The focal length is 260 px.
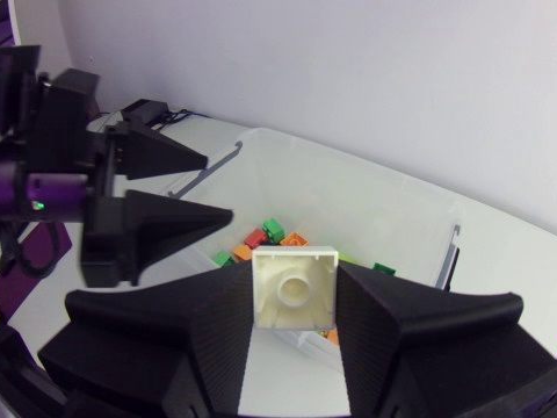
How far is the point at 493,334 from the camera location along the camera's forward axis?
35 millimetres

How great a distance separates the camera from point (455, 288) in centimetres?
31.8

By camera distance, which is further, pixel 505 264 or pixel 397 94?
pixel 397 94

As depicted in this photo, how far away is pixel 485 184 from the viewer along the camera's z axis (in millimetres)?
409

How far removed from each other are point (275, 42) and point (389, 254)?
1.601ft

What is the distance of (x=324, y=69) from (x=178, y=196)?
0.393 meters

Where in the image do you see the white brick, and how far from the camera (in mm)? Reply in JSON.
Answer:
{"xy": [294, 289], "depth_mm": 98}

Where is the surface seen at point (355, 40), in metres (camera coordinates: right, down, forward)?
(0.137, -0.310, 0.399)

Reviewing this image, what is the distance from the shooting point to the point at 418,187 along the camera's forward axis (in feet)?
0.768

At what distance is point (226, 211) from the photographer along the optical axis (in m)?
0.172

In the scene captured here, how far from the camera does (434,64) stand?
0.339 metres

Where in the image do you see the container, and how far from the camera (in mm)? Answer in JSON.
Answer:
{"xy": [403, 215], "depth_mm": 263}

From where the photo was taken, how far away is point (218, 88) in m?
0.710

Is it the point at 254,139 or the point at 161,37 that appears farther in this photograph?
the point at 161,37

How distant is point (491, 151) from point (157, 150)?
1.713 ft

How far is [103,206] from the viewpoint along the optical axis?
133 mm

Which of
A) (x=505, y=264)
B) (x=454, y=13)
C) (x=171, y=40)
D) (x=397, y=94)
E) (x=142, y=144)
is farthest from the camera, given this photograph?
(x=171, y=40)

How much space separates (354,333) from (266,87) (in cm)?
63.7

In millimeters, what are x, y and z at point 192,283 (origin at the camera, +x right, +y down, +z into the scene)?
(-23, 20, 67)
